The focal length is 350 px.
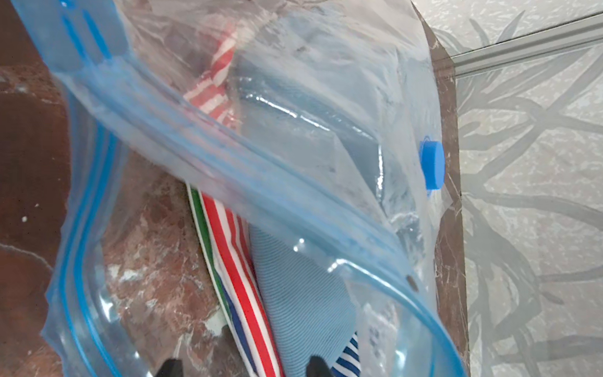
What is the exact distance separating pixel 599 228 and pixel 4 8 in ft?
2.512

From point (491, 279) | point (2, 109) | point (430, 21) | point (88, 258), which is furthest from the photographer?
point (491, 279)

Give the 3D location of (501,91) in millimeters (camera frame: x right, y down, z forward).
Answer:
(359, -170, 716)

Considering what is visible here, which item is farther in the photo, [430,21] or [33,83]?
[430,21]

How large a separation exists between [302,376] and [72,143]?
0.162 m

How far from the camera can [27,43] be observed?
0.121 metres

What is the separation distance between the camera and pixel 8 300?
11.4 centimetres

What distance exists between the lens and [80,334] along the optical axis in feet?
0.439

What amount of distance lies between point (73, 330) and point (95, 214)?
0.045 meters

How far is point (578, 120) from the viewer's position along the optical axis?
2.149ft

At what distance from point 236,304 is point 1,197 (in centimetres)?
11.8

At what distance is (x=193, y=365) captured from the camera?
181 millimetres

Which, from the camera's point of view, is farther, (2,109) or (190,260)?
(190,260)

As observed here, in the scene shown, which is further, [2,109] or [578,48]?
[578,48]

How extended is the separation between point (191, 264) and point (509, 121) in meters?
0.689

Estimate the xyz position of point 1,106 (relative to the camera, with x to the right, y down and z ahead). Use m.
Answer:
(-0.113, -0.029, 0.114)

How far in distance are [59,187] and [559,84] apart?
77.4 centimetres

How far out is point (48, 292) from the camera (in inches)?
4.91

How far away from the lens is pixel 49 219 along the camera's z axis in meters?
0.126

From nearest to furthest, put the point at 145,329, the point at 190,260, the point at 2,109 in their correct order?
the point at 2,109 → the point at 145,329 → the point at 190,260

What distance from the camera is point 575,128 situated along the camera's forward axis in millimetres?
656

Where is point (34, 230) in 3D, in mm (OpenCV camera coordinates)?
(-104, 16, 121)

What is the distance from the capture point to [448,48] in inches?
28.23
